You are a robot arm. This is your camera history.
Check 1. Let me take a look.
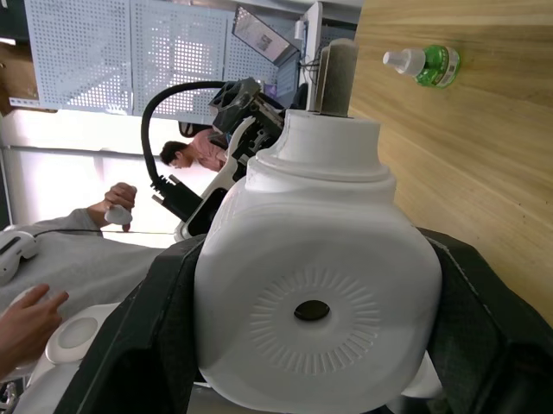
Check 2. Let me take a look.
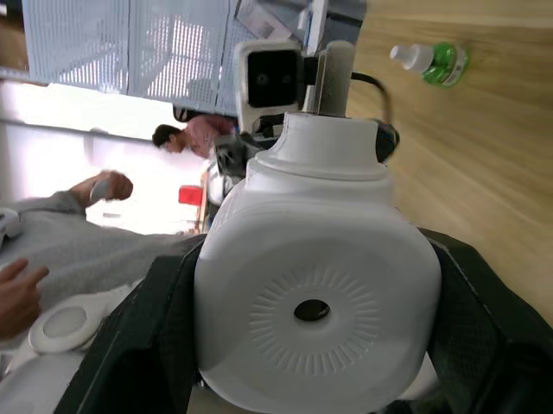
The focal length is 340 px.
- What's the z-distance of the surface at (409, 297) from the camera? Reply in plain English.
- The photo places the surface at (409, 297) at a depth of 2.9 in.
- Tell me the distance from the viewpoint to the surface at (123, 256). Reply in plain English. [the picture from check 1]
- The range from the camera to the surface at (123, 256) is 31.9 in.
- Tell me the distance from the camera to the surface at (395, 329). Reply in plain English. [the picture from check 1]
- As far as I can tell, the surface at (395, 329) is 3.0 in from the camera.
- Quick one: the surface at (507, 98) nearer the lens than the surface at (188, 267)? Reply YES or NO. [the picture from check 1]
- NO
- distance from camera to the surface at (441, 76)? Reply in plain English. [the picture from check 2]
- The distance between the lens and the surface at (441, 76) is 14.8 in.
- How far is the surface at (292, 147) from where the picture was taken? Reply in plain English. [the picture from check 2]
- The distance between the camera and the surface at (292, 147) comes out to 3.0 in.
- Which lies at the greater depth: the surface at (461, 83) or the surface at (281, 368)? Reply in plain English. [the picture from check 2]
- Measured from the camera, the farther of the surface at (461, 83) and the surface at (281, 368) is the surface at (461, 83).
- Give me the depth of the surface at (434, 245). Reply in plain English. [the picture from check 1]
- The photo places the surface at (434, 245) at a depth of 3.2 in.
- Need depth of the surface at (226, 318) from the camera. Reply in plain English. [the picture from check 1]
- From the lens, the surface at (226, 318) is about 2.9 in away.
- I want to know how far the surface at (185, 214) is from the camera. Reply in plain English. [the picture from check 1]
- In camera coordinates, the surface at (185, 214) has a depth of 9.5 in.
